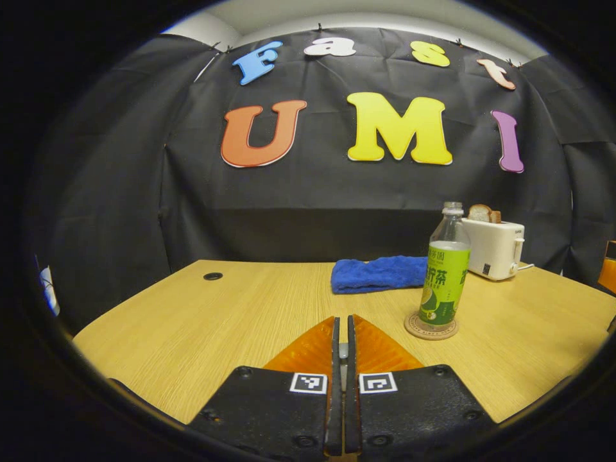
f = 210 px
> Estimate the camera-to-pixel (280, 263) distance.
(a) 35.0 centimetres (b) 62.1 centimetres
(b)
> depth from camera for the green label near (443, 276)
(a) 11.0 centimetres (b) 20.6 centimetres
(b)
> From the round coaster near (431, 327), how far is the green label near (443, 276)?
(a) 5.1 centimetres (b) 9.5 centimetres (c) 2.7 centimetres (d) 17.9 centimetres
(b)
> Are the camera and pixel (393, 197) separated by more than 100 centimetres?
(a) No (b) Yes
(a)
